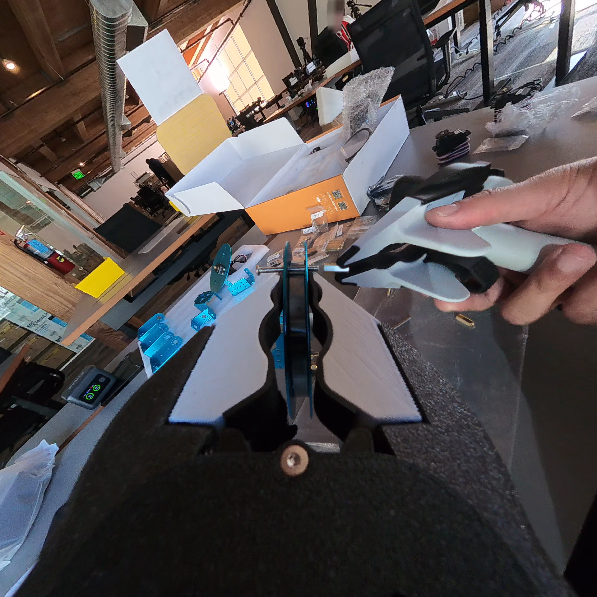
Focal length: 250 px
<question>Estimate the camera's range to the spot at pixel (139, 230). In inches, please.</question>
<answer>Around 80 in.</answer>
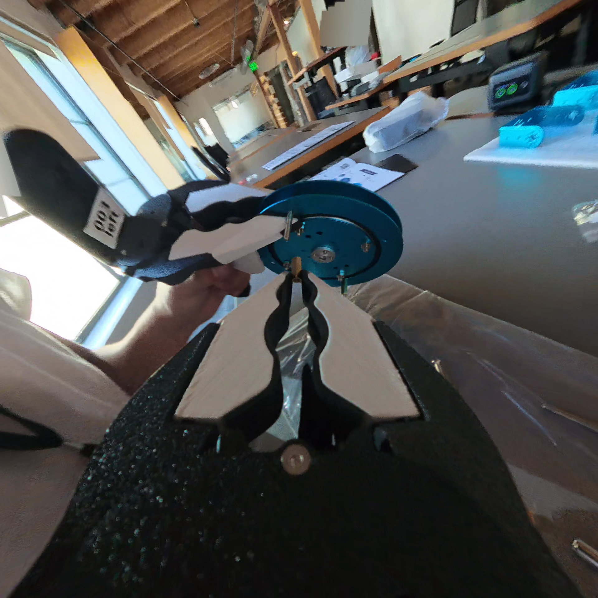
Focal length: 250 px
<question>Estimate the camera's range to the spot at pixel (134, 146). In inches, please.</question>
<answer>Around 151 in.</answer>
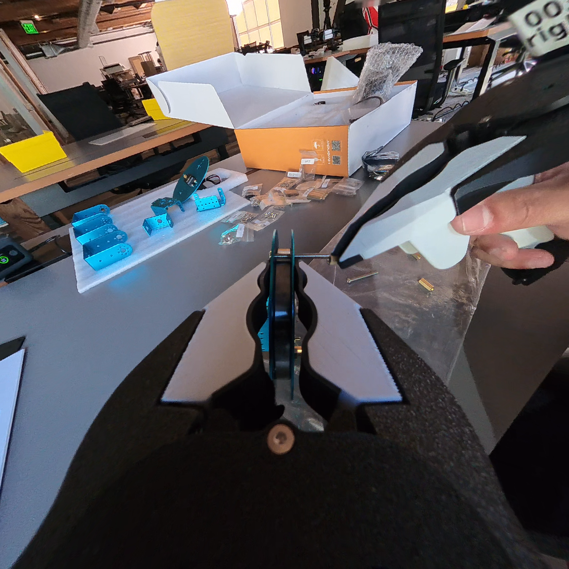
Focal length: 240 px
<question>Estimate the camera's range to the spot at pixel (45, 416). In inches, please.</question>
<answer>Around 9 in.</answer>
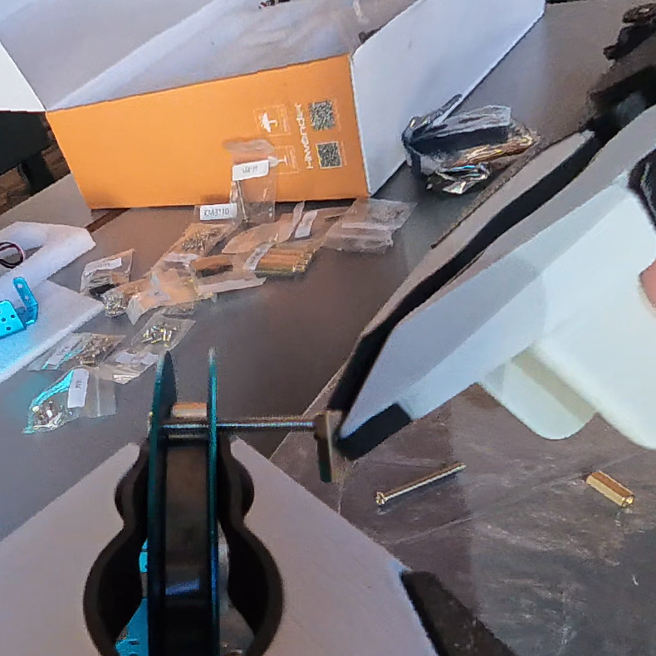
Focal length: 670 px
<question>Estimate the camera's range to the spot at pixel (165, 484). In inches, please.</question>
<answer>Around 5 in.</answer>
